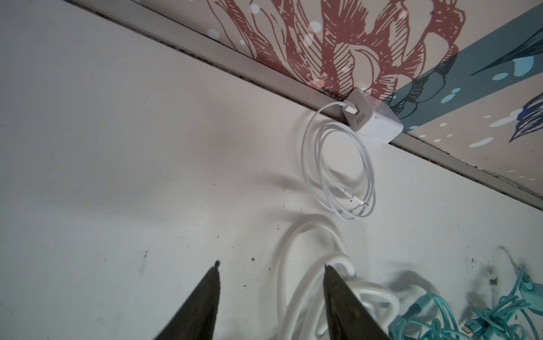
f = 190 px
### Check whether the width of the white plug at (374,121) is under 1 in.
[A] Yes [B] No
B

